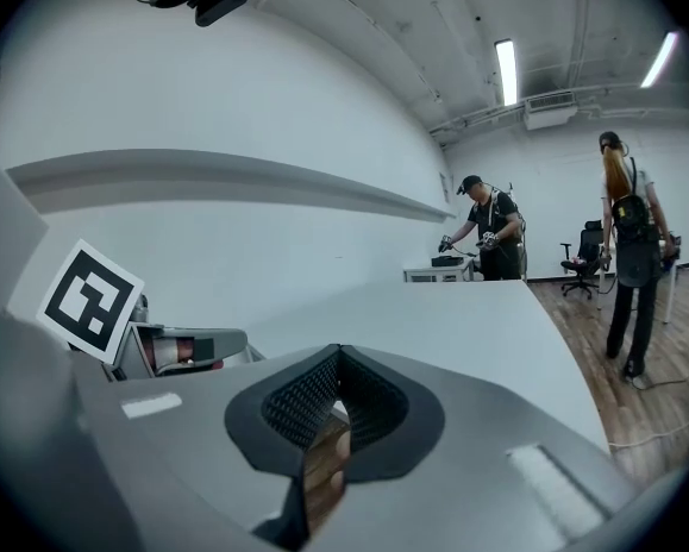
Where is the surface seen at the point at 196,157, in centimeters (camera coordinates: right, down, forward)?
(-58.8, -45.4, 50.1)

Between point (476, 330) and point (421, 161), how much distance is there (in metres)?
2.322

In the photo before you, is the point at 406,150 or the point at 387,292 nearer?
the point at 387,292

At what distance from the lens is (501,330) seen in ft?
1.214

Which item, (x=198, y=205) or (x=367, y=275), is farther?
(x=367, y=275)

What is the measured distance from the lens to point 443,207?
7.802ft

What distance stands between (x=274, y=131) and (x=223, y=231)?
0.533 m

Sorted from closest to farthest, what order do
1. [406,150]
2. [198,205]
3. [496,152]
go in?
[198,205], [406,150], [496,152]

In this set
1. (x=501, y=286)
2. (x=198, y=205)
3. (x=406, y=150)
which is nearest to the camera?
(x=198, y=205)

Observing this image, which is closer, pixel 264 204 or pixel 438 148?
pixel 264 204

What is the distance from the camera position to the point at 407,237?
5.942ft

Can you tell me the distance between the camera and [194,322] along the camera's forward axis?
60.4 centimetres

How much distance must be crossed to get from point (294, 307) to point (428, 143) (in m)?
3.145

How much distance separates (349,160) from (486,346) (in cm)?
116.5

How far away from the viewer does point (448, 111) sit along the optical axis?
74.87 inches

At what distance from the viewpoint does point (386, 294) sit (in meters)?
0.940

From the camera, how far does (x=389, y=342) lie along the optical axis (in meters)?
0.458

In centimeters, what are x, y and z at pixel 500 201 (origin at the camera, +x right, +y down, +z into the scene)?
(132.8, -60.3, 116.0)

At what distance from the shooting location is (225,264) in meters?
0.697

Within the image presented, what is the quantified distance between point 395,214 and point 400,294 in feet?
3.494

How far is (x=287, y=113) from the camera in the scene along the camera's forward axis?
0.710 metres

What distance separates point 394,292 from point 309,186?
0.790 metres

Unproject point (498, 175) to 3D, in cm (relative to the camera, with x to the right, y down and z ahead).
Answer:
(283.4, -178.3, 239.0)
